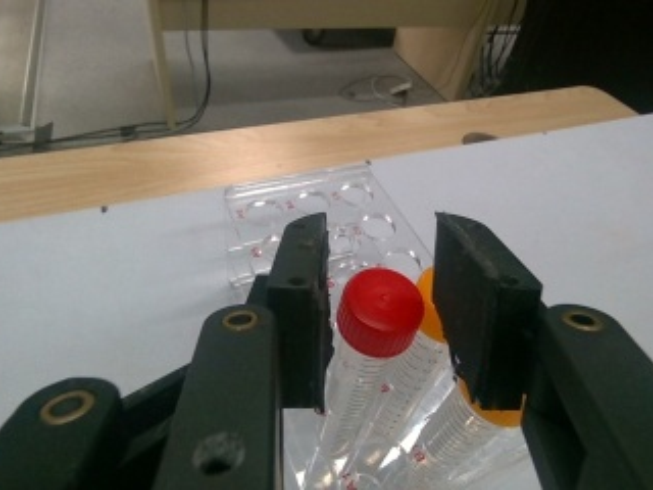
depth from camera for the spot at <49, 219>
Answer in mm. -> Somewhere near 286 mm.
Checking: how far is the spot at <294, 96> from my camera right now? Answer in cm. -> I'd estimate 179.3 cm.
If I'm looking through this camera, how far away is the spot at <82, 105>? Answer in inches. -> 62.9 in or so.
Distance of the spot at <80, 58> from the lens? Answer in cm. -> Close to 183.7 cm.
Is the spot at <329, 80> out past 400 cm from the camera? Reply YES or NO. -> NO
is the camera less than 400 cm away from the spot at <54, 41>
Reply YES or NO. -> YES
